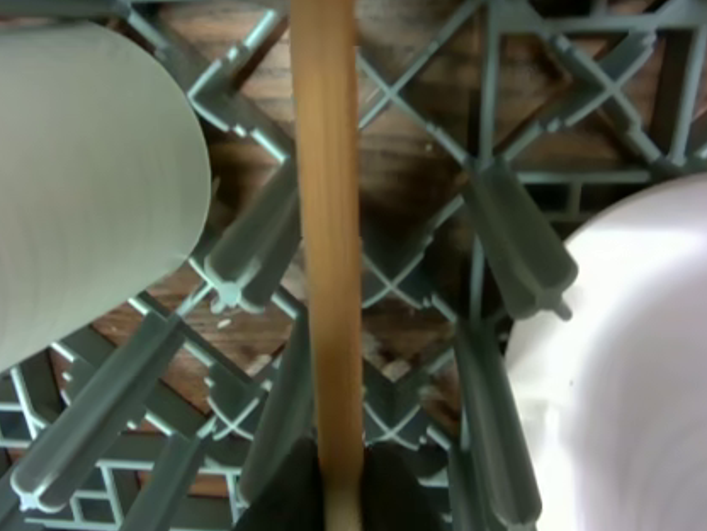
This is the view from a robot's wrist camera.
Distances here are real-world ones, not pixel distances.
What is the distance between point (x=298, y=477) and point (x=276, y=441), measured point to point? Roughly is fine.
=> 6 centimeters
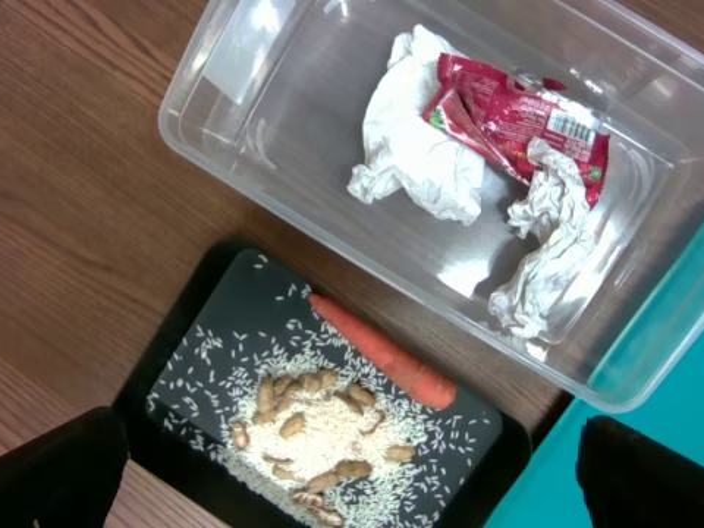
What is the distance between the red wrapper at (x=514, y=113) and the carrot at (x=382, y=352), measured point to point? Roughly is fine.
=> 19 centimeters
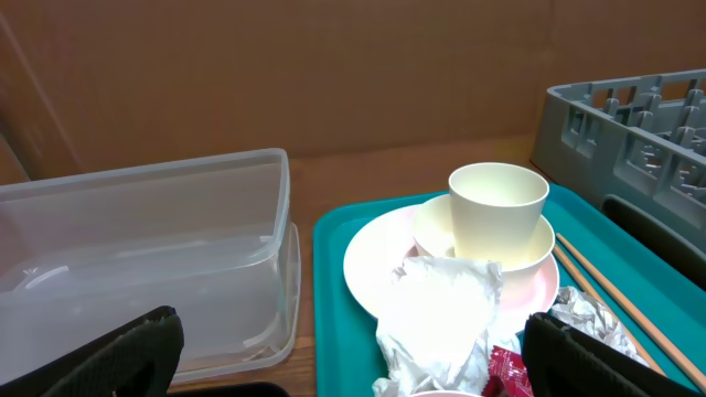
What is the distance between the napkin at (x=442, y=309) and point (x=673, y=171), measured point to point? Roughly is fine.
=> 24 centimeters
